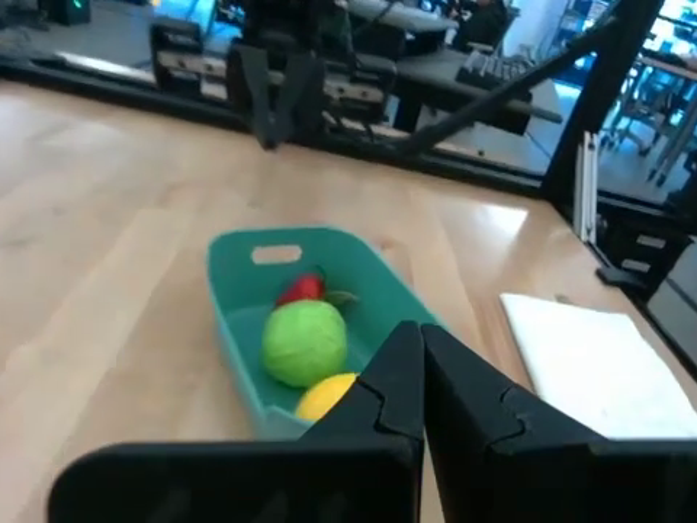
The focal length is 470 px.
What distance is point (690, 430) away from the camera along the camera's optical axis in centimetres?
28.4

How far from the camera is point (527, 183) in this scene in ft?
2.15

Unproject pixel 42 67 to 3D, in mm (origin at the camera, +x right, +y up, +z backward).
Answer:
(-380, 242, -612)

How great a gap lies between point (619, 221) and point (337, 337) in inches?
22.95

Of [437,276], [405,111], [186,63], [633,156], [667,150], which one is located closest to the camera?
[186,63]

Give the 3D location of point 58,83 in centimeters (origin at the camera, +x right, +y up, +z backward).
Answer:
(-35.1, 21.6, -59.5)

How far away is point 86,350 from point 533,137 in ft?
2.83

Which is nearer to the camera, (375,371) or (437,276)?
(375,371)

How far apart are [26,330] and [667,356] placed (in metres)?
0.47

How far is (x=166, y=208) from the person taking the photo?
0.42m

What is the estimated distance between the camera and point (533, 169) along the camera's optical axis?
718mm

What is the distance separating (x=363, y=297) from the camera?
31.0 centimetres

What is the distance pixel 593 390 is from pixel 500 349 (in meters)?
0.07

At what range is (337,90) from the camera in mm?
391

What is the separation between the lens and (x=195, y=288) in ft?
1.09

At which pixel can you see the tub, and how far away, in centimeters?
[247, 269], 31.0 centimeters

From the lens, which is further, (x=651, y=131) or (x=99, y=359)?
(x=651, y=131)

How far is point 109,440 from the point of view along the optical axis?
0.743ft
